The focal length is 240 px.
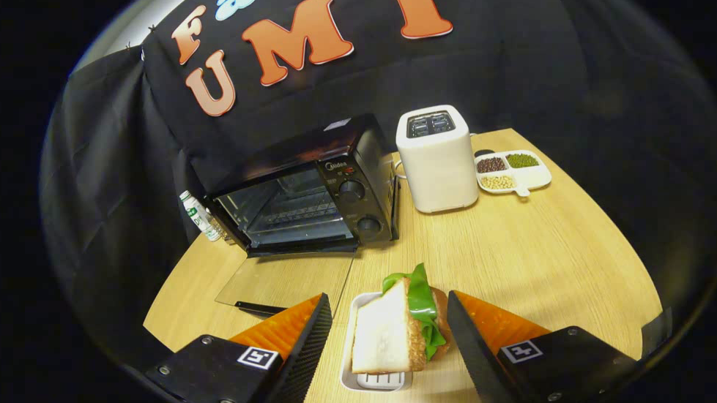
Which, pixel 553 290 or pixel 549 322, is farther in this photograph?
pixel 553 290

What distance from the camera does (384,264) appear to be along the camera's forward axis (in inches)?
14.19

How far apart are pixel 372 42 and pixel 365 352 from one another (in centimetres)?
77.5

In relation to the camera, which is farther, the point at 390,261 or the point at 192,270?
the point at 192,270

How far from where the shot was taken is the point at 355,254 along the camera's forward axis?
39.6 cm

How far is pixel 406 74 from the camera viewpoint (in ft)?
1.932

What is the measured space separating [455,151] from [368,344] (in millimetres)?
310

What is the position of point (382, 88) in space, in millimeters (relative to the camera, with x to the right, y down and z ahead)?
(63, -383, 631)

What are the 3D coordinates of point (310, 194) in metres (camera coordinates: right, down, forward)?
(-0.108, -0.017, 0.532)

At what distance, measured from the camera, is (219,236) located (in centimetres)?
63.0

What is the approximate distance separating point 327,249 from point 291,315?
0.924 feet

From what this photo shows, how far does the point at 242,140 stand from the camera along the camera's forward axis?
0.846 m

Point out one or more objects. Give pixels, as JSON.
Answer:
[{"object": "sandwich", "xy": [398, 328]}]

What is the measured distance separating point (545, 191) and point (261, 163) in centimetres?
51.0

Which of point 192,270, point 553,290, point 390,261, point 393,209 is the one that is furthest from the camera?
point 192,270

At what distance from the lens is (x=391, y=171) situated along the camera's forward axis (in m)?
0.479

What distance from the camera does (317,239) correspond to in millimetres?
414

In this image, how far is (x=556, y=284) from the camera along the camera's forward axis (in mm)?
210
